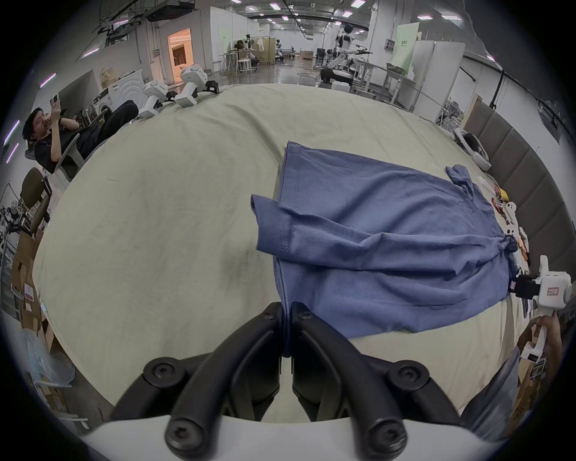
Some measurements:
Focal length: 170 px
Prompt: How far from the camera would you say pixel x=169, y=248 is, in inches? No need to be exact.
Response: 7 inches from the camera.

Prompt: Work out how far pixel x=330, y=289 is from the camera's viewpoint. [inches] No need to be exact.
Response: About 6 inches from the camera.

Prompt: Can you tell if pixel x=335, y=339 is more than 5 inches away from the camera? (Y/N)
Response: N

Prompt: How far away does pixel x=319, y=328 sit from the point where this was shot, in inches? No need to be exact.
Response: It's 3 inches away.

Prompt: Estimate the real-world distance between pixel x=169, y=248 and pixel x=319, y=328. [inches] No need to be exact.
Response: Somewhere around 8 inches.

Prompt: What is the depth value of pixel x=414, y=151, in inches? No need to be exact.
Response: Maybe 14 inches.

Prompt: depth from camera for pixel x=253, y=290
[inches] No need to be exact.
Response: The depth is 6 inches.

Prompt: Give the depth of pixel x=263, y=284 relative to the camera. [inches] No need to be exact.
Response: The depth is 7 inches.

